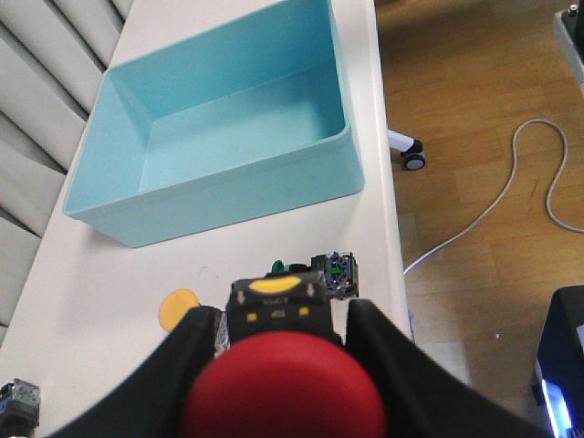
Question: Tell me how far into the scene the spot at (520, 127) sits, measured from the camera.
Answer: 123.3 cm

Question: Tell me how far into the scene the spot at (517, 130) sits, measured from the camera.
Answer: 123.3 cm

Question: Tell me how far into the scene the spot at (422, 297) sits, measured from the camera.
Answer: 109.0 cm

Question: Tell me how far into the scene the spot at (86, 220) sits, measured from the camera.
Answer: 46.7 cm

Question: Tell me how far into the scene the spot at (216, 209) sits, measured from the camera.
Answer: 46.6 cm

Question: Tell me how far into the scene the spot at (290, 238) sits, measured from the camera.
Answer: 46.1 cm

